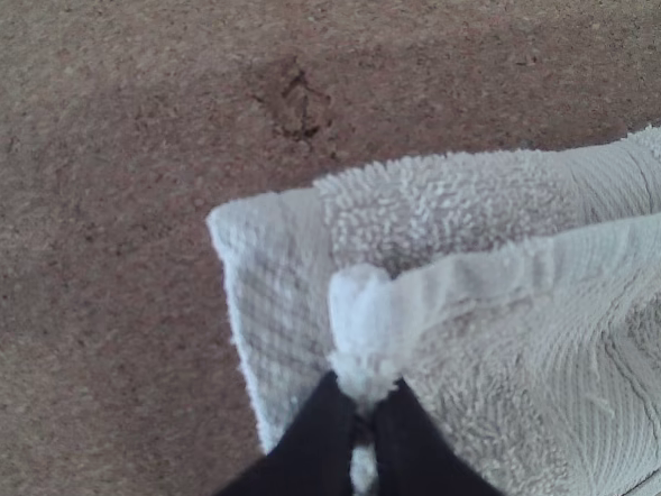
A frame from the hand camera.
Estimate depth: point [312, 449].
Answer:
7 cm.
Tell me how far it is between point [312, 449] and point [350, 35].
Answer:
8 cm.
Say the depth of point [223, 309].
Answer:
12 cm.
How far does the camera sit from point [350, 35]?
Answer:
12 cm.
i need the depth for point [171, 266]
Answer:
12 cm.
Distance of point [346, 103] from the lens?
Answer:
12 cm.
quick q: point [76, 183] under 30 cm from the cam? Return a boolean.
Answer:
True
